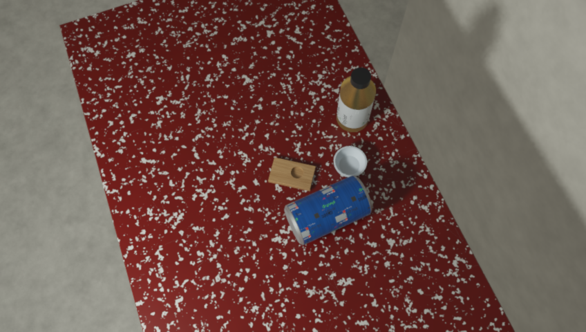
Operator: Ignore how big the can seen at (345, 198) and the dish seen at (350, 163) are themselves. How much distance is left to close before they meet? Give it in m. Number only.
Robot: 0.008
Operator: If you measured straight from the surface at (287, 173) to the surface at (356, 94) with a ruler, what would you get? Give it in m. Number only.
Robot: 0.172
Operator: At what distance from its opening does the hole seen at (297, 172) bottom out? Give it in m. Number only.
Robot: 0.006
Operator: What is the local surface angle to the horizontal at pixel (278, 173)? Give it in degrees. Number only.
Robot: 0
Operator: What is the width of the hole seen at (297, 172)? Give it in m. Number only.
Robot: 0.021
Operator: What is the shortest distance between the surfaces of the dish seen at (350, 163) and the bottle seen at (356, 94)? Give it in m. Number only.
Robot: 0.035
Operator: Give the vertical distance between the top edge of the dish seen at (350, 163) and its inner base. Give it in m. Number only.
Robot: 0.017
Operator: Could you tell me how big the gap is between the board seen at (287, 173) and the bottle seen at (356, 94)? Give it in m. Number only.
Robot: 0.086
